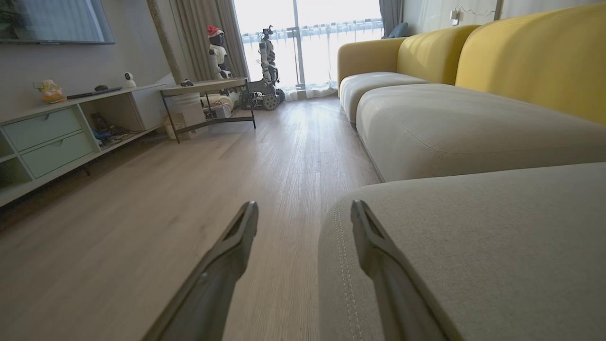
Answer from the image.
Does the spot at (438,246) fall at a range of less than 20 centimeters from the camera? no
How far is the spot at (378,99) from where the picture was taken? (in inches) roughly 46.0 inches
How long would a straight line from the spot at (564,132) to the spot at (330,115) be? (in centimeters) roughly 193.0 centimeters
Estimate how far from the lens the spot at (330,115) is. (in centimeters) roughly 239.1 centimeters
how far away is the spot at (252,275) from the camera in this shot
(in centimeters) roughly 70.2 centimeters
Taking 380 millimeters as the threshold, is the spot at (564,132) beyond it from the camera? yes
